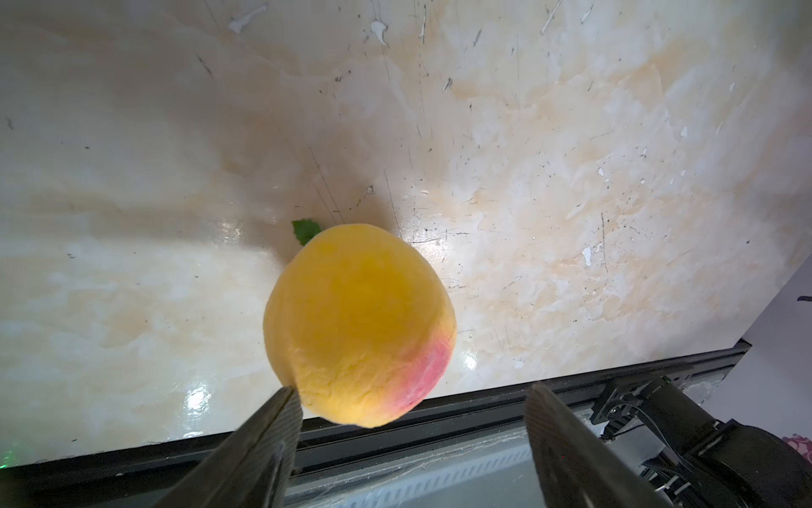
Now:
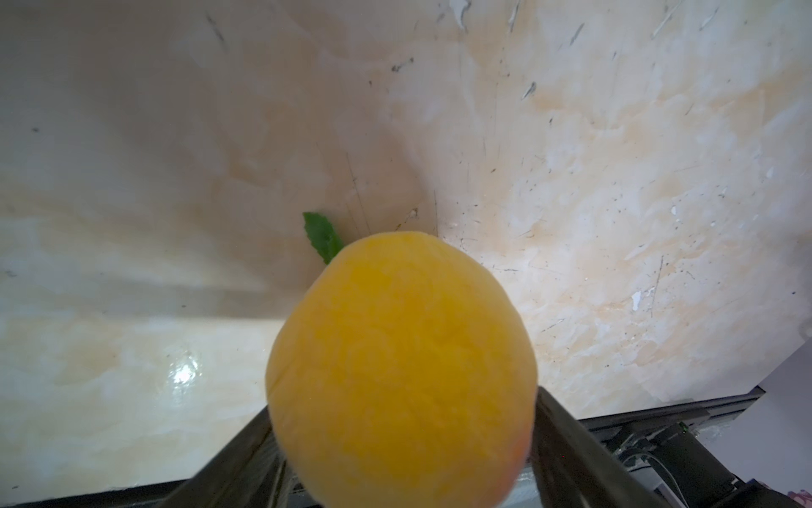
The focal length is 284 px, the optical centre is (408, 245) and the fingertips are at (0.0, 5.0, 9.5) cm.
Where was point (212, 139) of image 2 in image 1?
[208, 144]
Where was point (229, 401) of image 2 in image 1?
[238, 360]
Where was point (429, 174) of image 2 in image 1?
[378, 157]
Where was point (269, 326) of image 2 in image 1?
[263, 291]
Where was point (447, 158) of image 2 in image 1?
[390, 143]
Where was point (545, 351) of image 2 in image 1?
[511, 308]
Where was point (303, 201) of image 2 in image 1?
[281, 185]
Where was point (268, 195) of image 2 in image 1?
[253, 182]
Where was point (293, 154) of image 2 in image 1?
[269, 149]
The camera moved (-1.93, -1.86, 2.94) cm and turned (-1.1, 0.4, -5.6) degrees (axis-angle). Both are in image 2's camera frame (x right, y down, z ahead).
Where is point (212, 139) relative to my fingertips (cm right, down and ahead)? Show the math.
Match in image 1: (208, 144)
Lens distortion: small
Without the rotation = (208, 144) rotated by (1.1, -0.4, 5.6) degrees = (215, 118)
Shift in y = 118 − 139 = -21 px
Pixels from centre = 118 − 245 = -127 px
Depth = (focal length × move down − pixels from centre × move ahead) ÷ shift = (284 × (-1.86) − (-127) × 2.94) ÷ (-21) = (-528.24 − (-373.38)) ÷ (-21) = -154.86 ÷ (-21) = 7.4 cm
Right of the camera ≈ -5.1 cm
Down from the camera ≈ -2.6 cm
From the fingertips = (right, down, depth) − fingertips = (-5.1, -2.6, 7.4) − (0.0, 5.0, 9.5) = (-5.1, -7.6, -2.1) cm
Is that point where the fingertips would close? no
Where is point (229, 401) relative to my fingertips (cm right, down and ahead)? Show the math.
Match in image 1: (238, 360)
Lens distortion: small
Without the rotation = (238, 360) rotated by (1.1, -0.4, 5.6) degrees = (226, 337)
Shift in y = 337 − 401 = -64 px
Pixels from centre = 337 − 245 = 92 px
Depth = (focal length × move down − pixels from centre × move ahead) ÷ shift = (284 × (-1.86) − 92 × 2.94) ÷ (-64) = (-528.24 − 270.48) ÷ (-64) = -798.72 ÷ (-64) = 12.5 cm
Right of the camera ≈ -7.9 cm
Down from the camera ≈ 6.4 cm
From the fingertips = (right, down, depth) − fingertips = (-7.9, 6.4, 12.5) − (0.0, 5.0, 9.5) = (-7.9, 1.4, 3.0) cm
Is that point where the fingertips would close? no
